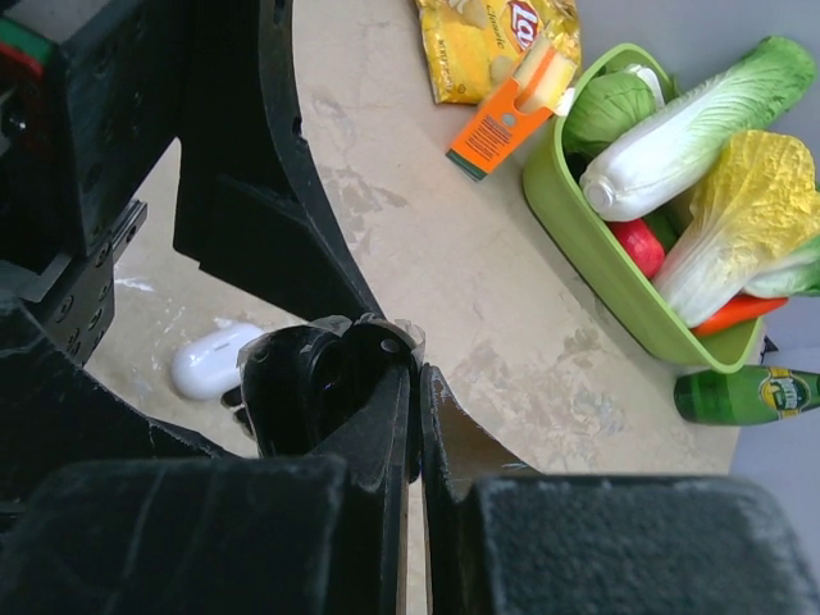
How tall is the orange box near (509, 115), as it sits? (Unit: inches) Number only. 4.6
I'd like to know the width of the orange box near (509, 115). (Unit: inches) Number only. 1.9
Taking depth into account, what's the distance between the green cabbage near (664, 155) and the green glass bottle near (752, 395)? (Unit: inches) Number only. 11.0
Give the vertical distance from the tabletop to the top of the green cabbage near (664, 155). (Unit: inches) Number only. 7.8
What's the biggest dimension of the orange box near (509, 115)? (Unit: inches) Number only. 5.2
